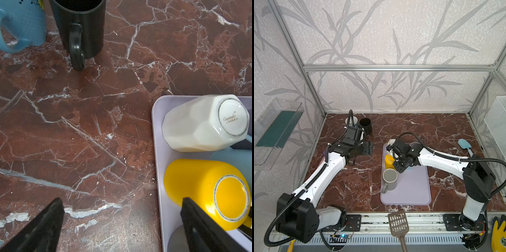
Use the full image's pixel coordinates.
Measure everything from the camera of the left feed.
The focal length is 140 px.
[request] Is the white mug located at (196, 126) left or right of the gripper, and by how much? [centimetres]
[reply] 10.3 centimetres right.
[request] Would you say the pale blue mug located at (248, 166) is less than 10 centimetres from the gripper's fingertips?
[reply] No.
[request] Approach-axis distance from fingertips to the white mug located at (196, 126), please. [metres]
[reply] About 0.108 metres.
